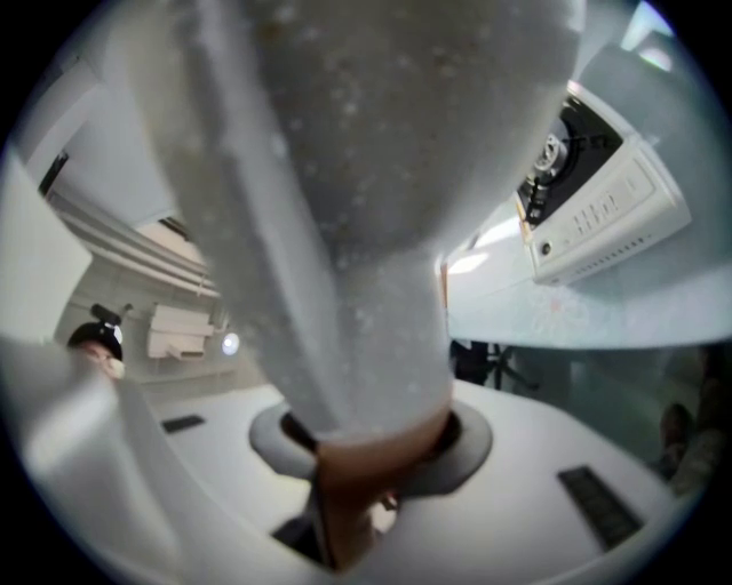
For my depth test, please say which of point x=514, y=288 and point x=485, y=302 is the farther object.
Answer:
Point x=485, y=302.
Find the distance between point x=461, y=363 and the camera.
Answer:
Roughly 81.3cm.
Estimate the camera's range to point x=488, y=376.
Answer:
Roughly 105.8cm.
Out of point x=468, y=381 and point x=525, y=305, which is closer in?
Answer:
Point x=525, y=305.
